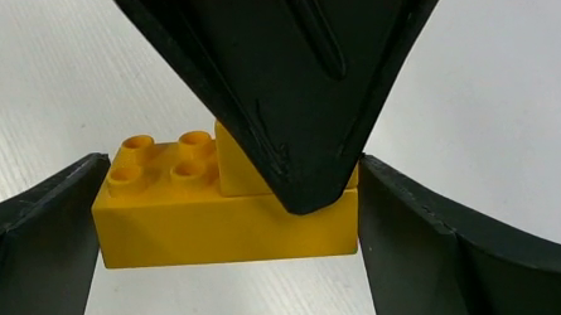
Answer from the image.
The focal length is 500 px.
Could you estimate how far the yellow lego near x=163, y=211 is from the fingertips of the gripper?
Answer: 0.036 metres
